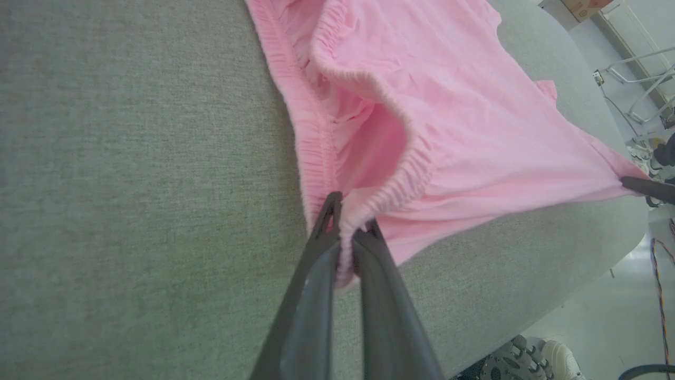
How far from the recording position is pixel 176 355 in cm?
10.7

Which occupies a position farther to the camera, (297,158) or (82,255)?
(297,158)

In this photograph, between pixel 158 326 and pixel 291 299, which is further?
pixel 158 326

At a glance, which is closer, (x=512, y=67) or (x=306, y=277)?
(x=306, y=277)

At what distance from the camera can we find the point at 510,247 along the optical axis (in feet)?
0.697

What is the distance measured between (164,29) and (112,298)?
13.3 cm

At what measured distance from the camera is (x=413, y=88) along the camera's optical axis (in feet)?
0.602

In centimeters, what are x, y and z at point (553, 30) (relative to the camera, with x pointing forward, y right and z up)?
(40.8, 36.0, 24.9)

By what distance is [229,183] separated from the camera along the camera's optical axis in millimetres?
130

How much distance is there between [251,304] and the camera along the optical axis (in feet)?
0.402

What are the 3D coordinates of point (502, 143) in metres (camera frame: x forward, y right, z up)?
(0.198, 0.129, 0.029)

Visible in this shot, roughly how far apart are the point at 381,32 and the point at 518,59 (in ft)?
0.711

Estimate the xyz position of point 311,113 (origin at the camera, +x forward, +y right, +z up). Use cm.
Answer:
(15.0, -1.5, 3.9)

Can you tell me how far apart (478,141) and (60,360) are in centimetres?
25.0

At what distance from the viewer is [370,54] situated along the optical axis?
184mm

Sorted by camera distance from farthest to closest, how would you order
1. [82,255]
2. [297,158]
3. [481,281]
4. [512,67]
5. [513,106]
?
[512,67], [513,106], [481,281], [297,158], [82,255]

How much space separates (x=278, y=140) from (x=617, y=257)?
434 millimetres

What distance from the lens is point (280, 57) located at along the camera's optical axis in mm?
157

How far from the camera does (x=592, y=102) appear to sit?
15.27 inches

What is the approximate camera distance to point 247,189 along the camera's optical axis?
133 millimetres

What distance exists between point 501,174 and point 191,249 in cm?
19.8

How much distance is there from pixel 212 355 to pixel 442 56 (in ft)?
0.854

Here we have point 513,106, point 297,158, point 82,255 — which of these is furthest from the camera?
point 513,106
